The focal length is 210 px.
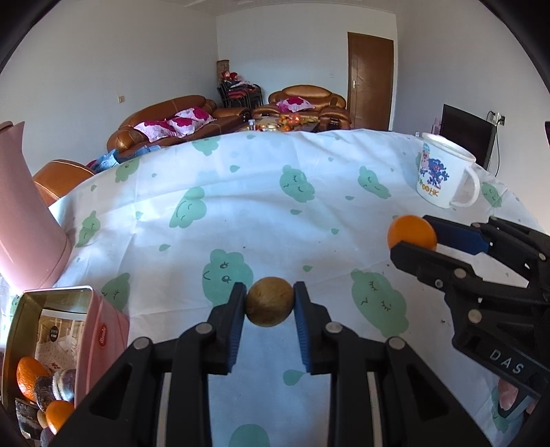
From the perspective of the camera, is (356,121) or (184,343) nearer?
(184,343)

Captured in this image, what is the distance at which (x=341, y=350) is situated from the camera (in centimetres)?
6.3

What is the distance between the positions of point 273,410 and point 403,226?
0.458 feet

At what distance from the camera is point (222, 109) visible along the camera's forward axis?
114.19 inches

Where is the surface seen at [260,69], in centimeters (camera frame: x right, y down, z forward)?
(-16.4, -321.1, 314.0)

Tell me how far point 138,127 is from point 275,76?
2.796 m

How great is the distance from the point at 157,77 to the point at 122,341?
133.73 inches

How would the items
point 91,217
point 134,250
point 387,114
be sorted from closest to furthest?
1. point 134,250
2. point 91,217
3. point 387,114

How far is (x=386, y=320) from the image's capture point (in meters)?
0.132

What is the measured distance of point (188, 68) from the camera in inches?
99.08

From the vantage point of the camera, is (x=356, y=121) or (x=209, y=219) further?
(x=356, y=121)

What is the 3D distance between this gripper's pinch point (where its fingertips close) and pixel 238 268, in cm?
5.6

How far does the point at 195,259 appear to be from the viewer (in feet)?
0.621

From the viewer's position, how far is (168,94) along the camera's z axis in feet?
7.835

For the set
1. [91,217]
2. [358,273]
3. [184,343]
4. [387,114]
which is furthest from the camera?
[387,114]

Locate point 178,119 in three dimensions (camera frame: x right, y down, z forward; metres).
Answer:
(-1.114, -1.422, 2.130)

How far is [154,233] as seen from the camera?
0.222 m

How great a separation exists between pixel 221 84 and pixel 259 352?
4.289 meters

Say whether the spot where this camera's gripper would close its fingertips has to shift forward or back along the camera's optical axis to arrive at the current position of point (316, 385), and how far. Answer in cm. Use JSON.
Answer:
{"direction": "back", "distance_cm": 2.6}

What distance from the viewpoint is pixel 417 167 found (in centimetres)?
29.9

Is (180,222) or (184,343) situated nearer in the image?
(184,343)

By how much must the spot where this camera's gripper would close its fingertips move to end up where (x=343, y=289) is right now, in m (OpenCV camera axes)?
(0.060, 0.009, 0.028)

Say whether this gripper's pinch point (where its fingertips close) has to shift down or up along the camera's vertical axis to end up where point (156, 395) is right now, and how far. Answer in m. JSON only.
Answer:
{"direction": "down", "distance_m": 0.022}

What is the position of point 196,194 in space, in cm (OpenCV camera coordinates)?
(-9.5, -5.3, 25.9)

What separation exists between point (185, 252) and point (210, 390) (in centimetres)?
13.3

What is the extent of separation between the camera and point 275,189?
27.2cm

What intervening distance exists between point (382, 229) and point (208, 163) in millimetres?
237
